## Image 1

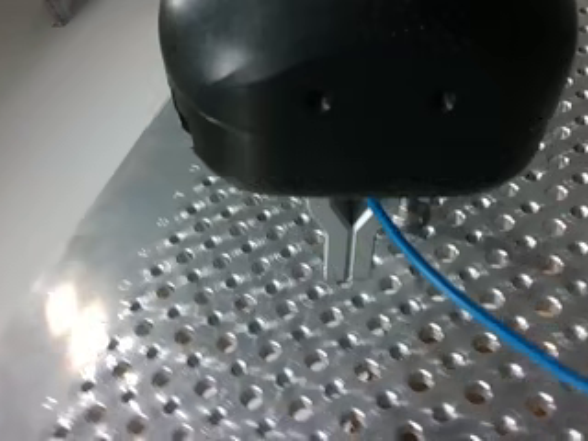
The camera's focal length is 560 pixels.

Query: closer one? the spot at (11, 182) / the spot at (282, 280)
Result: spot at (282, 280)
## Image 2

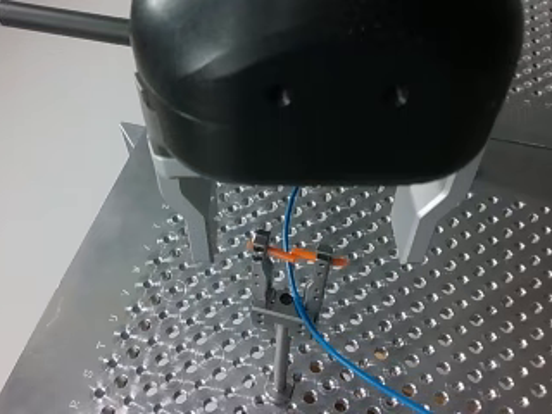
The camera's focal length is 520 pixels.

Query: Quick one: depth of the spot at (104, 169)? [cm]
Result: 47.5
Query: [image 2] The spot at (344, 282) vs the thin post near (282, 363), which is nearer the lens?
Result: thin post near (282, 363)
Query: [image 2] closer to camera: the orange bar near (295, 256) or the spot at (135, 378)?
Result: orange bar near (295, 256)
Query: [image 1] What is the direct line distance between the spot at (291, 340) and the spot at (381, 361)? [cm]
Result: 3.7
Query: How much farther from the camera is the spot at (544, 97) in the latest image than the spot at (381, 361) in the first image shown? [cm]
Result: 28.6
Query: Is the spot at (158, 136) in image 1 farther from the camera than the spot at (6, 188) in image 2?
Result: no
